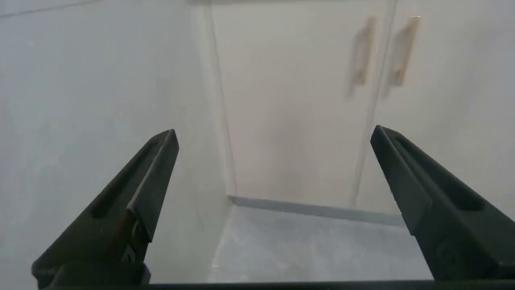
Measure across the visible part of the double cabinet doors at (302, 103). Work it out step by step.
True size ≈ 35.4 cm
Edges: (225, 103), (369, 103)
Size in the image = 369 − 225 = 144 px
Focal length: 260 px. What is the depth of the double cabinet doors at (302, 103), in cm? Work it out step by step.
Depth = focal length × true size ÷ size in the image = 260 × 35.4 ÷ 144 = 63.9 cm
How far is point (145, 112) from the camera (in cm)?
47.5
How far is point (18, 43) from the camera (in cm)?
27.5
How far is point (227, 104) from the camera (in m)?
0.689
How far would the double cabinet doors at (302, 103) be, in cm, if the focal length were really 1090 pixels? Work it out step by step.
Depth = focal length × true size ÷ size in the image = 1090 × 35.4 ÷ 144 = 268.0 cm
